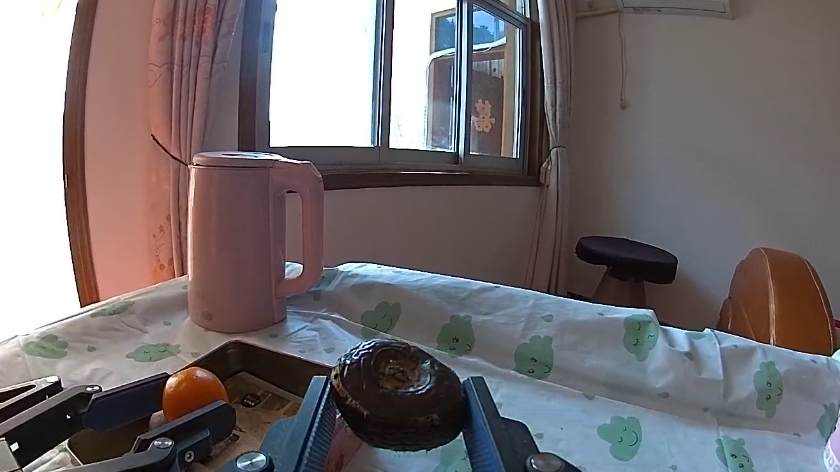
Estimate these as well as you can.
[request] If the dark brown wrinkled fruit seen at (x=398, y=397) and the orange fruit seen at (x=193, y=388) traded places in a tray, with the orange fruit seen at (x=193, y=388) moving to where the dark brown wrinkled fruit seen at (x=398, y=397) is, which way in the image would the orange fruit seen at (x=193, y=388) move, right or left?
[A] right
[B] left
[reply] A
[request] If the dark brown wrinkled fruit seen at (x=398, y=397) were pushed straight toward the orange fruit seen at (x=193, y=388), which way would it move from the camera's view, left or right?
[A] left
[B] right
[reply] A
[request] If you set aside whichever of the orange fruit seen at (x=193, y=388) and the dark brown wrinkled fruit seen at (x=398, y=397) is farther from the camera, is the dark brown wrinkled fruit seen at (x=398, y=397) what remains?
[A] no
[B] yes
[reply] B
